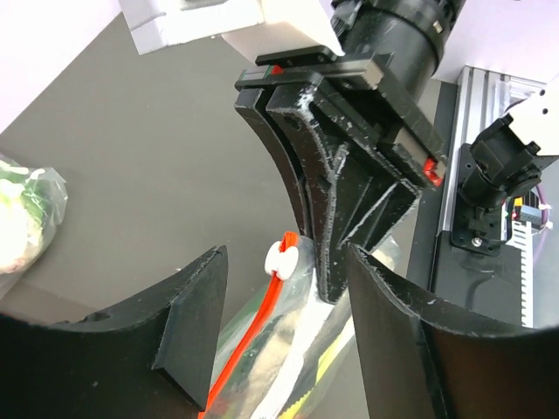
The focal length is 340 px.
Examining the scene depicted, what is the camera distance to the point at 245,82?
16.0 centimetres

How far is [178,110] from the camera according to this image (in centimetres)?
61.5

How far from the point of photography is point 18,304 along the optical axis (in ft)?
1.454

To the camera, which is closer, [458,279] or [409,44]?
[409,44]

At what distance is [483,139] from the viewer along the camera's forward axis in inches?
17.15

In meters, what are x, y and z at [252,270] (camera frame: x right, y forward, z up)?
(-0.043, 0.474, -0.083)

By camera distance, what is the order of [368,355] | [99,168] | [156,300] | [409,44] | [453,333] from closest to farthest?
[453,333], [156,300], [368,355], [409,44], [99,168]

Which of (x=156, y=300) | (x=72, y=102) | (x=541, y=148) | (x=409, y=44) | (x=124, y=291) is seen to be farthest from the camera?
(x=72, y=102)

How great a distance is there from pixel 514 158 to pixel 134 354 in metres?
0.470

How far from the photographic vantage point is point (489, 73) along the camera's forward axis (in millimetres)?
679

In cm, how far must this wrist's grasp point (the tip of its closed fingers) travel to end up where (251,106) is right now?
6.7

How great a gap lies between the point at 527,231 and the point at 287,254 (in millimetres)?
507

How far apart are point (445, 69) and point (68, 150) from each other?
73.8cm

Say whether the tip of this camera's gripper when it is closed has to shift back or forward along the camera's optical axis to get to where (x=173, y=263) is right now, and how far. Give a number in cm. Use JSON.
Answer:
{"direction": "forward", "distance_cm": 32.7}

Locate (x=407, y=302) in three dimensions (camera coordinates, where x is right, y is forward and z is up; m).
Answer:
(0.031, 0.085, -0.023)

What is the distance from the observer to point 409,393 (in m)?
0.073

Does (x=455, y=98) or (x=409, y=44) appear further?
(x=455, y=98)

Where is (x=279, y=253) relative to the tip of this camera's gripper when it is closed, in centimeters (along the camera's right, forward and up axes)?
(-0.3, 0.8, -0.1)

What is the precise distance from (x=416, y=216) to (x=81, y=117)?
0.596 meters

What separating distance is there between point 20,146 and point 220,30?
2.039 feet

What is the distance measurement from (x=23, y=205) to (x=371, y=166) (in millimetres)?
448

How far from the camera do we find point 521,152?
1.311 feet

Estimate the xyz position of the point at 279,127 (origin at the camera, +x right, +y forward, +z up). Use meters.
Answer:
(-0.002, 0.157, 0.038)

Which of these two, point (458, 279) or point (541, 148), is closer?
point (541, 148)

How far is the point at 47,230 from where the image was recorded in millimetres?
447

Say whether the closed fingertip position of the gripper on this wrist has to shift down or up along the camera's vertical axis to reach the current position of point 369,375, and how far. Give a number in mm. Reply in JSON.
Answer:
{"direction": "down", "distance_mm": 33}

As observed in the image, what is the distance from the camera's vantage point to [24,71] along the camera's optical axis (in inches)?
23.30
